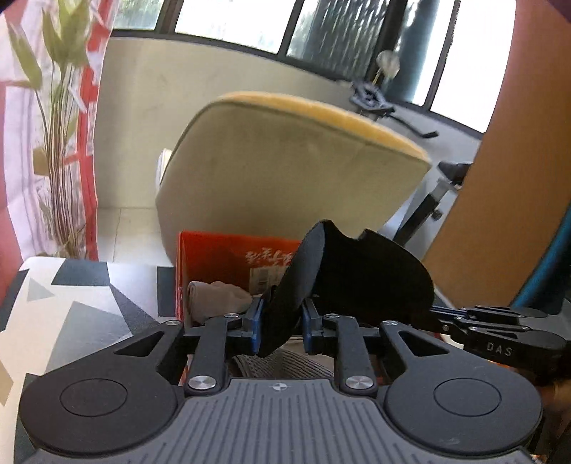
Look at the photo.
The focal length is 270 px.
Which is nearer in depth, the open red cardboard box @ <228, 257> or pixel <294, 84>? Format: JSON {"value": "open red cardboard box @ <228, 257>"}
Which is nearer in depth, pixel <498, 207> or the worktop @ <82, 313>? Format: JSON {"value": "worktop @ <82, 313>"}
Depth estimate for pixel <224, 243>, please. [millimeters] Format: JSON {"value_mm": 345}
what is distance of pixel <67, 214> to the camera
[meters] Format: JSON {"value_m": 0.481}
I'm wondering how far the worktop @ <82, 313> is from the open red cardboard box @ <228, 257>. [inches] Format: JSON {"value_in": 9.4}
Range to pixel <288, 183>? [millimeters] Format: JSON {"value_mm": 354}
